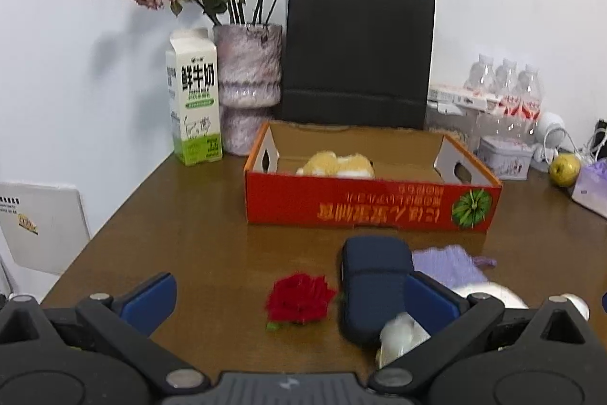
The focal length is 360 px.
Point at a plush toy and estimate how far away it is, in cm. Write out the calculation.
Position in the image: (325, 165)
Edges: (307, 162), (371, 166)
Size in pixels = sqrt((371 - 307)^2 + (166 - 162)^2) = 64 px
Physical size ≈ 9.5 cm
Depth = focal length * physical size / size in pixels = 360 * 9.5 / 64 = 53.4 cm
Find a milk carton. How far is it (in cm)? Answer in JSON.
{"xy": [192, 59], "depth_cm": 54.9}
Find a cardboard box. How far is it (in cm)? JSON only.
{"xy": [428, 184], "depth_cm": 40.7}
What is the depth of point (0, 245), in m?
0.99
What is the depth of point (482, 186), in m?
0.40
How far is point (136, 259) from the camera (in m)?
0.37
